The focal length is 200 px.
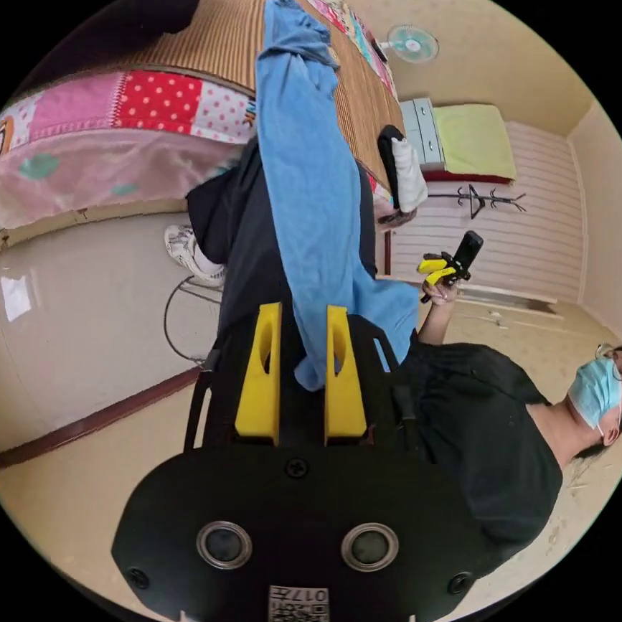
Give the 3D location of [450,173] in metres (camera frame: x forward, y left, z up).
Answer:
(2.018, -1.955, 1.911)

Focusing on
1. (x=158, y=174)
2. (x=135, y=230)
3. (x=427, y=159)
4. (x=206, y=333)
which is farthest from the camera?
(x=427, y=159)

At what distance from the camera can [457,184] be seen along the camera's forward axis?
2157mm

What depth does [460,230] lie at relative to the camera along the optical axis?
2417 millimetres

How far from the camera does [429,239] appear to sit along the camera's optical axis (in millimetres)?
2840

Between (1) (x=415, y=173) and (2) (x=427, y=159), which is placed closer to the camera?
(1) (x=415, y=173)

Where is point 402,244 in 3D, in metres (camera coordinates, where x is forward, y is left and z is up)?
(3.199, -1.597, 1.155)

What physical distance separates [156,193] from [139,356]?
34.61 inches

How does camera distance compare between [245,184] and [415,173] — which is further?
[415,173]

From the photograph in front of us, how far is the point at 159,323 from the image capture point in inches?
36.71

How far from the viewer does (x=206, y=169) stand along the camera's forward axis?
0.41 metres

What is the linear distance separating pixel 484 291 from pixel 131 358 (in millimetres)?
3352

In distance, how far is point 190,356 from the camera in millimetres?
1151

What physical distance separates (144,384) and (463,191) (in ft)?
13.32

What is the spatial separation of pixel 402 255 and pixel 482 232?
143.4cm

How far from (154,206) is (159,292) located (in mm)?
456

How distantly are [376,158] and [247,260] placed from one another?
909 mm

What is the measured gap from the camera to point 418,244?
9.839 feet

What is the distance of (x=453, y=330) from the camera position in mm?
1357

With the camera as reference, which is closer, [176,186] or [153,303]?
[176,186]

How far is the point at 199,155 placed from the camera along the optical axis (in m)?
0.33

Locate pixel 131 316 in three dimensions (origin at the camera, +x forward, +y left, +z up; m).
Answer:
(0.787, 0.916, -0.025)

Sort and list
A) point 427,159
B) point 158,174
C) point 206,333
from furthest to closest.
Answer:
point 427,159, point 206,333, point 158,174
